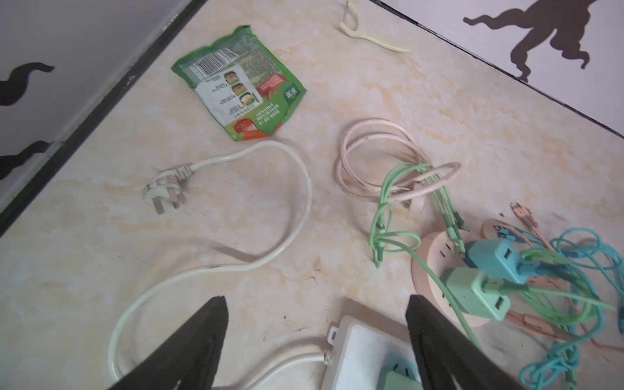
> Looking at the picture, is the green food packet located at <250, 92> down or up from the green adapter located at <464, 280>? Just say which.
up
> Which horizontal direction does the green adapter located at <464, 280> take toward the green food packet located at <250, 92> in this image, right or left?
left
> is the green food packet located at <250, 92> narrow enough for a gripper opening of 0.091 meters?
nope
